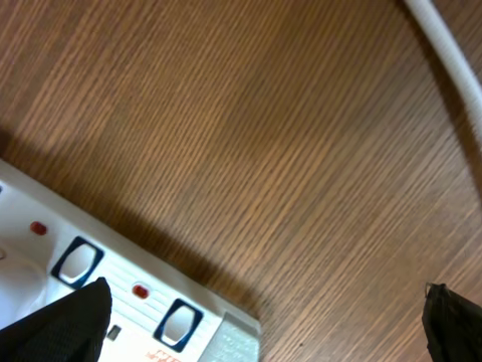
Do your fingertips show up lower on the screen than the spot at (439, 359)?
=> No
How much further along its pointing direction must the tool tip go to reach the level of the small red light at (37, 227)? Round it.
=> ~0.05 metres
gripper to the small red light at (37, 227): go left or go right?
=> Left
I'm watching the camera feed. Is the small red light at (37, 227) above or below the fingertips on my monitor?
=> Above
